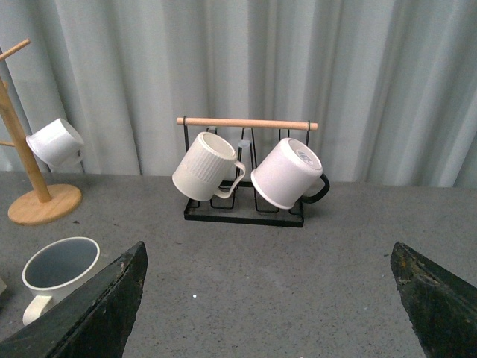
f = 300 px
1. Does the cup at <206, 164> lie on the left-hand or right-hand side of the gripper? Reply in plain English.
Should be left.
2. What's the distance to the cup at <206, 164> from the camera position? Reply in plain English.
Roughly 484 millimeters.
